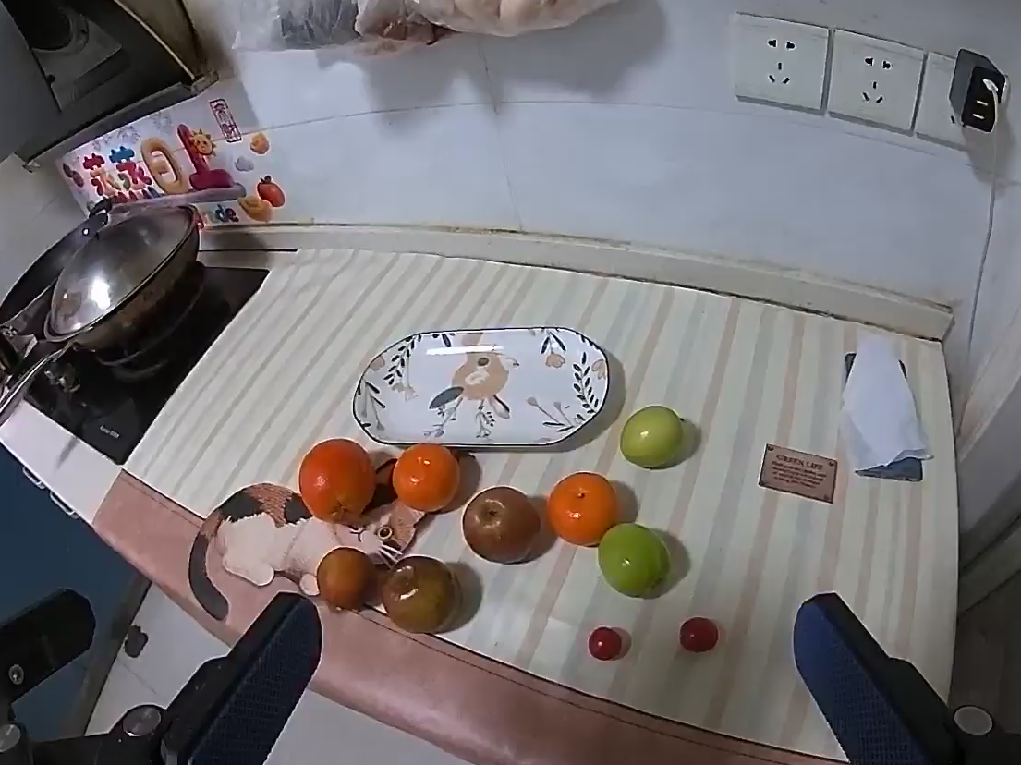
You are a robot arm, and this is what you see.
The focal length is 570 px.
Should the robot plan a wider path for the large bright orange seen at (584, 501) than for the oval flowered plate seen at (480, 388)?
No
If someone subtracted the length of the oval flowered plate seen at (480, 388) from the length of the large bright orange seen at (584, 501) and got a negative number, did they make an error?
No
